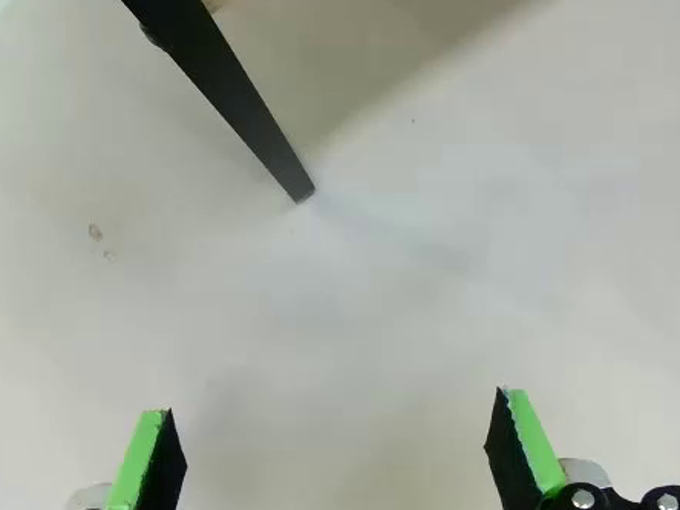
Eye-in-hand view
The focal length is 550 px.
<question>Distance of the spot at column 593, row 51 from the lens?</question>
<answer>0.263 meters</answer>
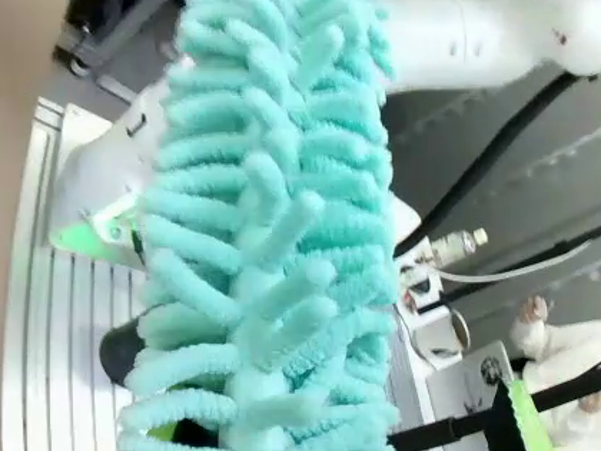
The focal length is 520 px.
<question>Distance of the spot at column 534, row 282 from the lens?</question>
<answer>2.379 meters</answer>
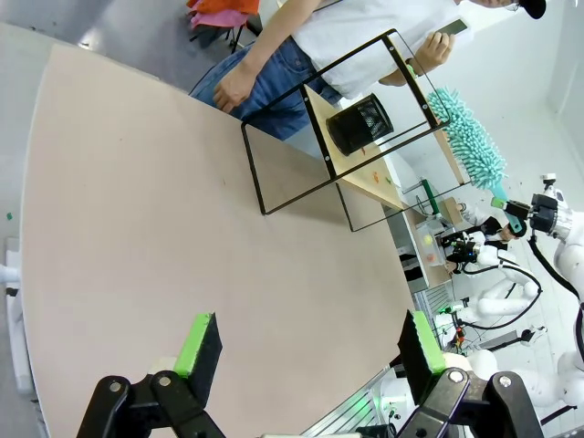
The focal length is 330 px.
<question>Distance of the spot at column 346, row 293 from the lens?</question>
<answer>0.809 meters</answer>
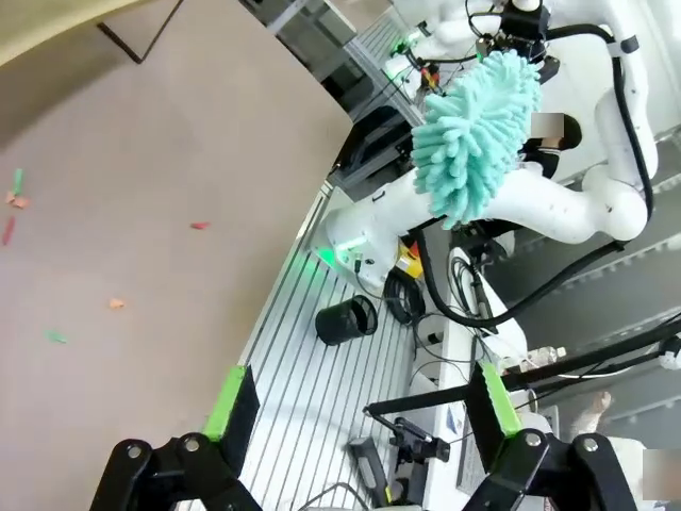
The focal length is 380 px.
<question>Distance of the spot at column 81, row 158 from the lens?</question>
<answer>0.415 meters</answer>
